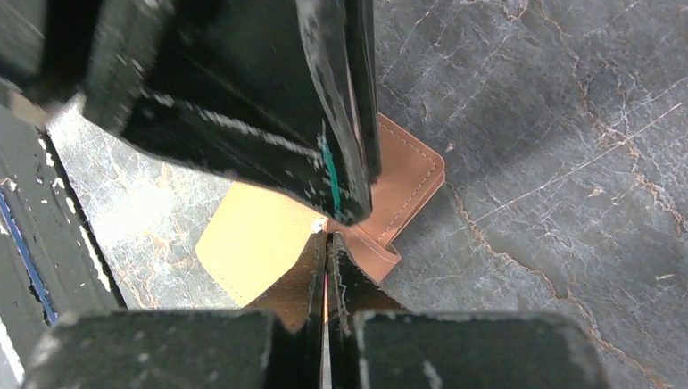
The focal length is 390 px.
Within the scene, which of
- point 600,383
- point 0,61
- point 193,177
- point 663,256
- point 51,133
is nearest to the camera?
point 600,383

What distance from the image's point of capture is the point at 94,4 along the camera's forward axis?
8.0cm

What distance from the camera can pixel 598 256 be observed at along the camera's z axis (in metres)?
0.154

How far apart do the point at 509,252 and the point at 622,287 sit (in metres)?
0.042

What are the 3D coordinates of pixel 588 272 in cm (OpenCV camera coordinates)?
(9.7, 3.1, 15.6)

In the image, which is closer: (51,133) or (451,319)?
(451,319)

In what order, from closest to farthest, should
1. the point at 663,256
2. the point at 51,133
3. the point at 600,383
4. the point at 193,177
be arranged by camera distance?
1. the point at 600,383
2. the point at 663,256
3. the point at 193,177
4. the point at 51,133

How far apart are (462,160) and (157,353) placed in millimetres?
153

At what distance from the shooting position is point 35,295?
259 mm

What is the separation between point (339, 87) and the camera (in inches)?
3.36

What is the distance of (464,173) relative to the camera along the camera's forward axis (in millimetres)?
167

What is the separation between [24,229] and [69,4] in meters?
0.263

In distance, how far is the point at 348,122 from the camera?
3.74 inches

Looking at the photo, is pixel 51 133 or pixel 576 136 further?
pixel 51 133

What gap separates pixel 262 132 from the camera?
0.105 metres

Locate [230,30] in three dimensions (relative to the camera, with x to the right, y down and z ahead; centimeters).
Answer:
(-2.6, -3.7, 8.6)

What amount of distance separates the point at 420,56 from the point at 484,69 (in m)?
0.027

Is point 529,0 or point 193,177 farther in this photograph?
point 193,177

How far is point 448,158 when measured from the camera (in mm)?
168

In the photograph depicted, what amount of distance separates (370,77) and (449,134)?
6.6cm

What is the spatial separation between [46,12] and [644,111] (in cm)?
18.1

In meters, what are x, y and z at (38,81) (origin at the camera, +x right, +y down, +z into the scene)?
(-0.063, -0.023, 0.077)

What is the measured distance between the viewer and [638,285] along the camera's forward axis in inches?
5.95
